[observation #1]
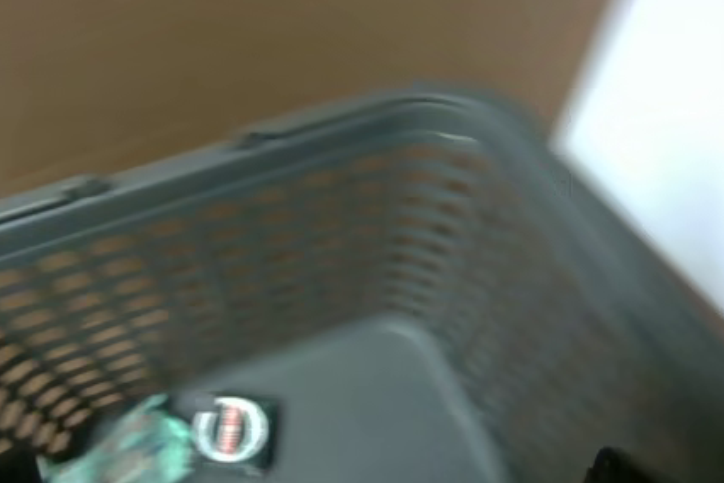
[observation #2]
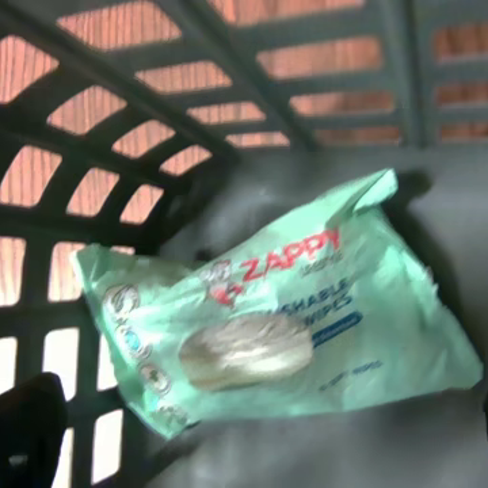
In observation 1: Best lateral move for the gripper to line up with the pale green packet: left.
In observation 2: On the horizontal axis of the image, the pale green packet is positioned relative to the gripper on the right.
